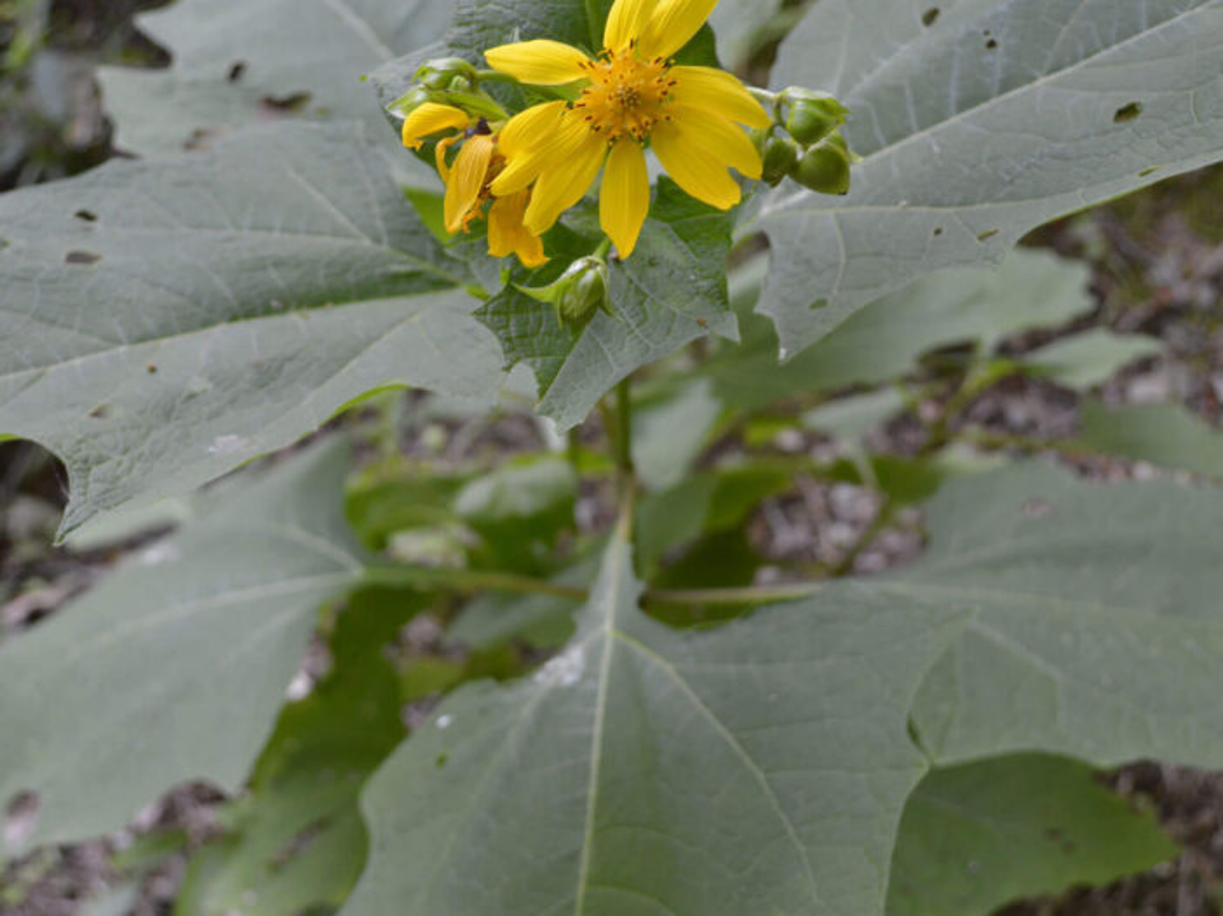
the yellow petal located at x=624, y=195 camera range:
22 cm.
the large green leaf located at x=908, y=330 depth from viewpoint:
35 cm.
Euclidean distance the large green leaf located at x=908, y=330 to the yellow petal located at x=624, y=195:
15 cm.
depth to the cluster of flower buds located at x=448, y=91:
21 cm.
